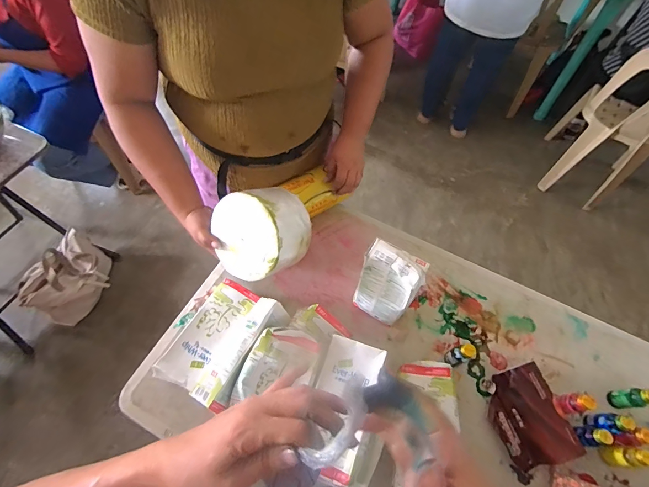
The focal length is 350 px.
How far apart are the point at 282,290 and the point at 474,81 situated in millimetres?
1564

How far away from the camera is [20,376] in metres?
1.224

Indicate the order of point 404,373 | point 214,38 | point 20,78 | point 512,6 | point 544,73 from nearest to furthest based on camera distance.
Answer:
point 214,38, point 404,373, point 20,78, point 512,6, point 544,73

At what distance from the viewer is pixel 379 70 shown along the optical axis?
685 mm

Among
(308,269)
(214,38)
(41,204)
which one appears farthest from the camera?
(41,204)

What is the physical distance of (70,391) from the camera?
1.257 m

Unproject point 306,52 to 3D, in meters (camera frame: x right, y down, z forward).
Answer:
(-0.030, -0.311, 0.571)

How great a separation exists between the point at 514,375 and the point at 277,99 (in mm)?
635

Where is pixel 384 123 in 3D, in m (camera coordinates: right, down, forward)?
(0.346, -0.688, 2.010)

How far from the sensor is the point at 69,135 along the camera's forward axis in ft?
4.149

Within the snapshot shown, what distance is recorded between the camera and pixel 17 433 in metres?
1.178

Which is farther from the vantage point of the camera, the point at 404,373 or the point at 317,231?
the point at 317,231

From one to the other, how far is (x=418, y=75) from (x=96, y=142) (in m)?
1.578

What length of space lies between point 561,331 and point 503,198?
115.4 centimetres

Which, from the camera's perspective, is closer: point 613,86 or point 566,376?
point 566,376

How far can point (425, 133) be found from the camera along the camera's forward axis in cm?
195.1

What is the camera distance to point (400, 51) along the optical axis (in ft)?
6.088

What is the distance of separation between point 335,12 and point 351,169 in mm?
275

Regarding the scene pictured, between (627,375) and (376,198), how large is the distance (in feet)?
3.807

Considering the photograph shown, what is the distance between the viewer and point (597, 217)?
64.05 inches

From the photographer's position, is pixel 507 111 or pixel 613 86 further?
pixel 507 111

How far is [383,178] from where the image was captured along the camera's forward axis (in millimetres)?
1940

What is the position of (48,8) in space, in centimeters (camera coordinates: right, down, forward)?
(-85.5, -72.7, 107.7)
